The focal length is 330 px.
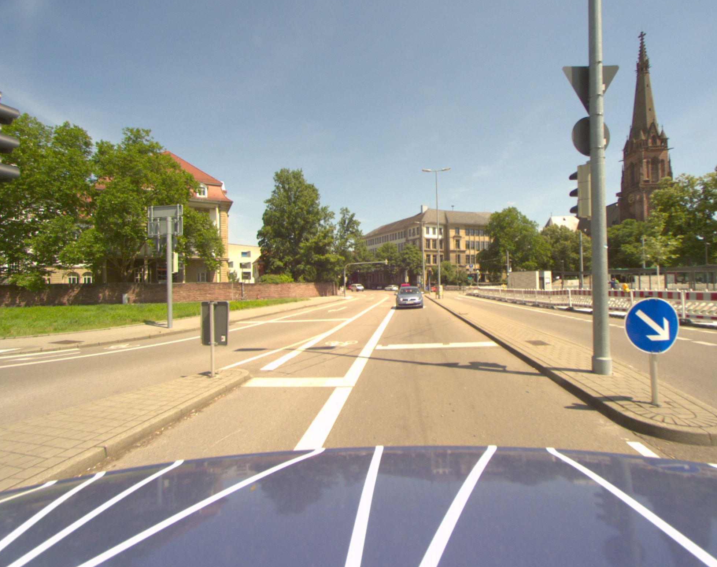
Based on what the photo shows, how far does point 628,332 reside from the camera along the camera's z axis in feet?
11.0

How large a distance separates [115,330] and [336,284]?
4738 centimetres

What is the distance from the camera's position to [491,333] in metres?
9.19

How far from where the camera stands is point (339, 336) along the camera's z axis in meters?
11.5

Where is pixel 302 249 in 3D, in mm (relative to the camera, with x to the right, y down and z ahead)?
(-8886, -5570, 55621)

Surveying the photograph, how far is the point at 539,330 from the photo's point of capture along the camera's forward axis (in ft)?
33.8

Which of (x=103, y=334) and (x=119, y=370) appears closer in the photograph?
(x=119, y=370)

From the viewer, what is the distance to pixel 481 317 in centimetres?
1333

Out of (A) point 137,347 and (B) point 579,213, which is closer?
(B) point 579,213

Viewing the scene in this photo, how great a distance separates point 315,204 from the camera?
57.2 m

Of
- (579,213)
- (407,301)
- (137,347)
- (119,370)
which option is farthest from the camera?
(407,301)

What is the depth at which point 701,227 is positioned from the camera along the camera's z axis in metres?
52.6

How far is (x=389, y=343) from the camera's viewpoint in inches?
366

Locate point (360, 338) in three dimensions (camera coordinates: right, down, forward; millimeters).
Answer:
(125, 1767, 10730)

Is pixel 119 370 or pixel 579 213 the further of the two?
pixel 119 370

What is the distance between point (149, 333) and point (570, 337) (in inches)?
590

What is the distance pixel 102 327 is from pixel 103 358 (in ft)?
20.3

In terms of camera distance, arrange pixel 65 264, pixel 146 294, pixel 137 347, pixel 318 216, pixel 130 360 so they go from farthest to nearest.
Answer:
pixel 318 216, pixel 146 294, pixel 65 264, pixel 137 347, pixel 130 360

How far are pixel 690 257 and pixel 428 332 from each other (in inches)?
2827

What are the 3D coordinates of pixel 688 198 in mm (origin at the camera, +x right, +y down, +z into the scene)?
(58644, -15022, 54915)

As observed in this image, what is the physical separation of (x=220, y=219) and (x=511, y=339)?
53899 mm

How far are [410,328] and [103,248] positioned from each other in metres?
33.2

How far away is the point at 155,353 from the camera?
9990 millimetres
